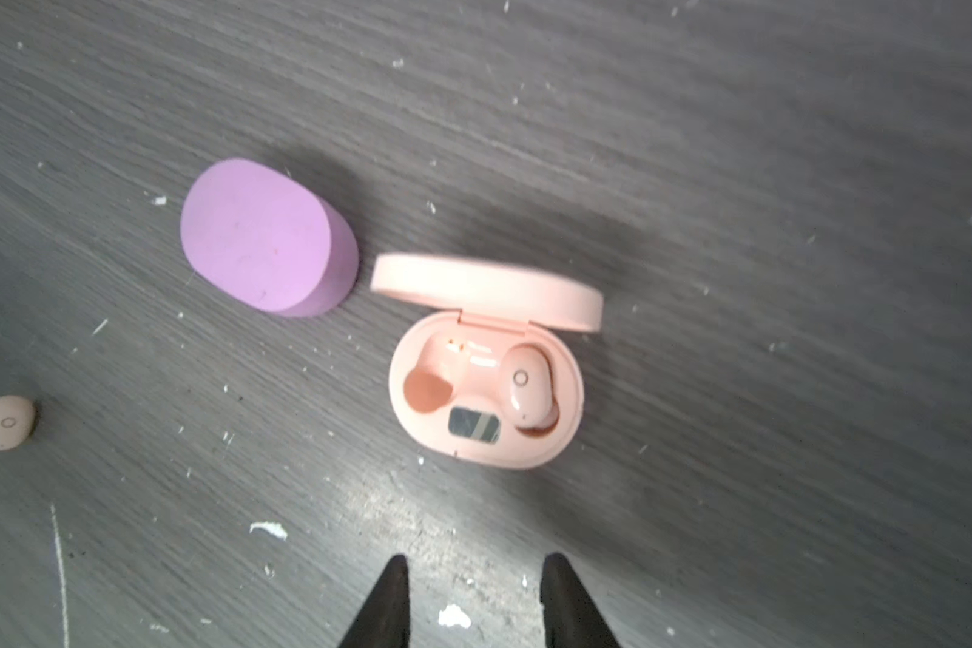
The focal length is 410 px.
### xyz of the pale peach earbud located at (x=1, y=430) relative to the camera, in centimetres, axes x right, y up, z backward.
(-20.0, -3.5, -16.9)

